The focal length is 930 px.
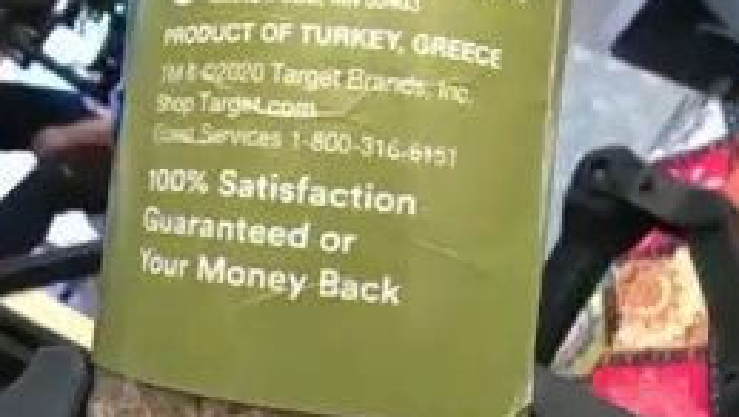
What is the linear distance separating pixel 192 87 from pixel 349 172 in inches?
0.67

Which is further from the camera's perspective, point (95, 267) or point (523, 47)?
point (95, 267)

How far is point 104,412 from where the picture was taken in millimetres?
86

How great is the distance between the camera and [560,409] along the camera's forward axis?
0.089 m

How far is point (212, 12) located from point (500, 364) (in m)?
0.042

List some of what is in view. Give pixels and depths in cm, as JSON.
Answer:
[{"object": "green oregano label", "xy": [332, 112], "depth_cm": 8.2}]

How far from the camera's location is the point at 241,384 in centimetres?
8.0

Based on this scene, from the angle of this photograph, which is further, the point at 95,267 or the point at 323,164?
the point at 95,267

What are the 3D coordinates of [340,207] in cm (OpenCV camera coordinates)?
(-0.3, 0.0, 8.2)

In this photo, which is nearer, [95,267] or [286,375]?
[286,375]

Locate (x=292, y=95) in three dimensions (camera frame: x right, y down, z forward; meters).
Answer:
(-0.007, -0.010, 0.082)

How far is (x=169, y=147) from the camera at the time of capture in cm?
8.6

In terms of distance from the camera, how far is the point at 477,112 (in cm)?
8.6

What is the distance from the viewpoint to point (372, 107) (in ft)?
0.270

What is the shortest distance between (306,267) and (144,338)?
0.057 feet

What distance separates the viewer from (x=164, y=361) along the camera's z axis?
8.3 centimetres

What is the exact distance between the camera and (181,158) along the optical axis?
85 millimetres
